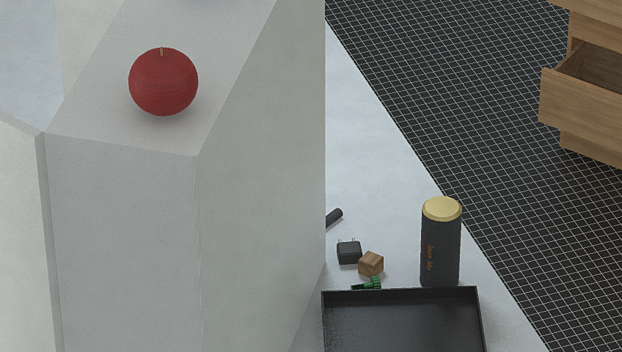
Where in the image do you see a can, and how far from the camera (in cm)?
[440,242], 299.2 cm

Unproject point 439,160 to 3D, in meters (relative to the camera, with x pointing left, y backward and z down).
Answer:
(-0.273, -4.801, -0.032)

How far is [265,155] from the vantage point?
266.4 cm

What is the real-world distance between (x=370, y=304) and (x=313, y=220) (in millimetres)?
144

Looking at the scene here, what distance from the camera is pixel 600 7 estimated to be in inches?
173.61

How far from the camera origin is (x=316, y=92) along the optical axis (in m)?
2.88

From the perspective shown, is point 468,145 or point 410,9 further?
point 410,9

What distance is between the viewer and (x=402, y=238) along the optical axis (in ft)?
10.32

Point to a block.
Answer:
(370, 264)

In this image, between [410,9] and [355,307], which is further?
[410,9]

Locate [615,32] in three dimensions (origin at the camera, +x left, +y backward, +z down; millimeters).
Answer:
(-616, -4571, -290)

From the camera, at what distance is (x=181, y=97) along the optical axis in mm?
2389

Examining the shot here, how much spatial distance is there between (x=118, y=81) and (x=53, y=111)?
931 millimetres

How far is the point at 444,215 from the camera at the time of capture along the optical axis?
9.753 ft

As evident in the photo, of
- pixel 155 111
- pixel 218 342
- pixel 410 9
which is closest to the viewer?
pixel 155 111

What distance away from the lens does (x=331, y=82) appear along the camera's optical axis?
3443mm

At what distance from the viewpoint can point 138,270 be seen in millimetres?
2487

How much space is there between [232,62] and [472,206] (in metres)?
2.23

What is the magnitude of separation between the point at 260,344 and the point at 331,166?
53.9 centimetres
